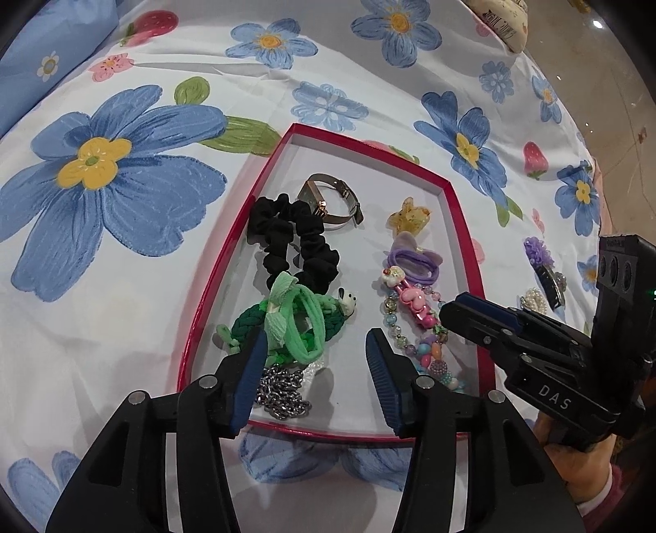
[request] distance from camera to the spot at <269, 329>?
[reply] 13.6 centimetres
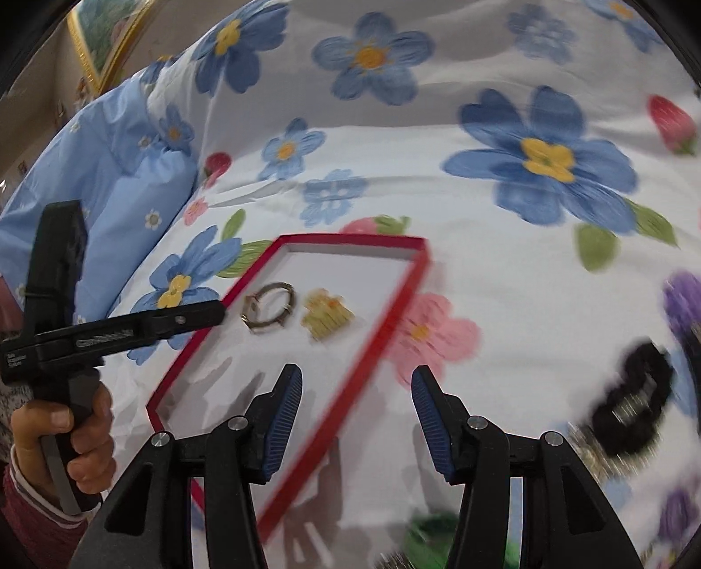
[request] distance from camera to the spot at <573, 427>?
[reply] 11.3 centimetres
